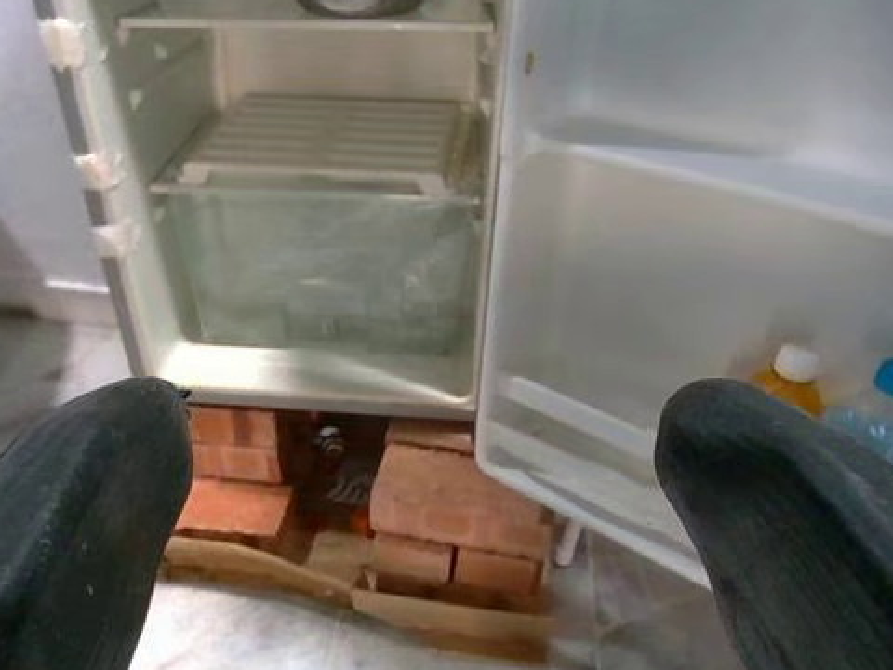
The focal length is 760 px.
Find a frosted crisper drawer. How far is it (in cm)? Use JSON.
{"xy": [361, 272], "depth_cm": 90.0}
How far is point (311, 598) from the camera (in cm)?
96.5
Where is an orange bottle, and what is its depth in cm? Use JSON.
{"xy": [791, 380], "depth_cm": 55.6}
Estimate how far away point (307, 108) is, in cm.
97.2
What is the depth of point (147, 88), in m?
0.825
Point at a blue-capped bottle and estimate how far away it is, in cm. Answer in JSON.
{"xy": [877, 417], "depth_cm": 52.2}
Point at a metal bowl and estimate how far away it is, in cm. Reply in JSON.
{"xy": [324, 2], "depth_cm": 72.9}
